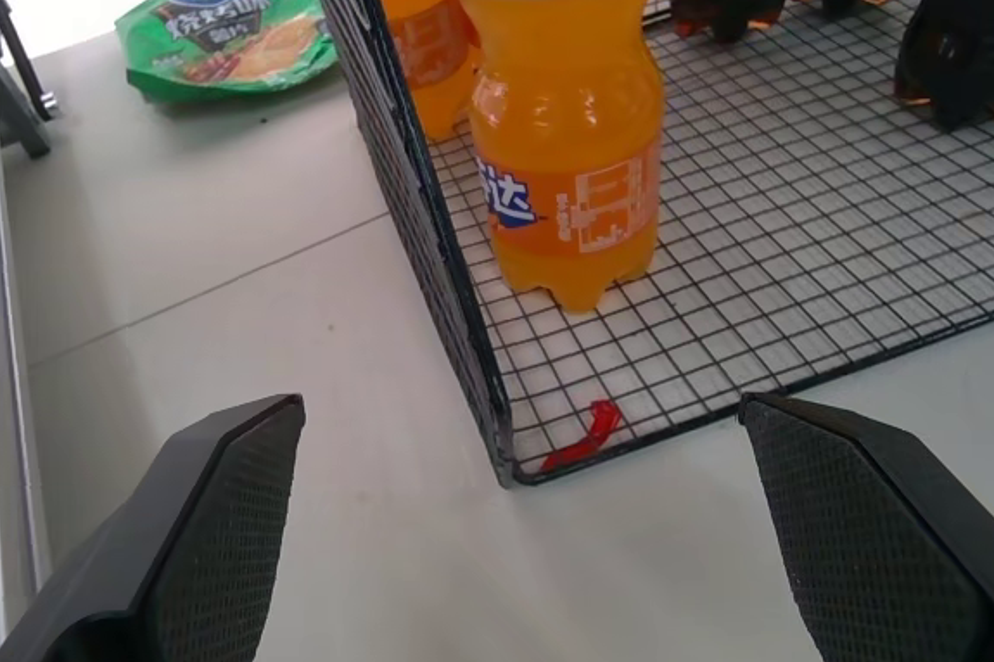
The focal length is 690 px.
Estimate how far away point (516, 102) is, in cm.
20.2
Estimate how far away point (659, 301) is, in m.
0.258
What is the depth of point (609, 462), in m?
0.215
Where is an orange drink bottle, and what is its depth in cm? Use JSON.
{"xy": [573, 125], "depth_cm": 20.1}
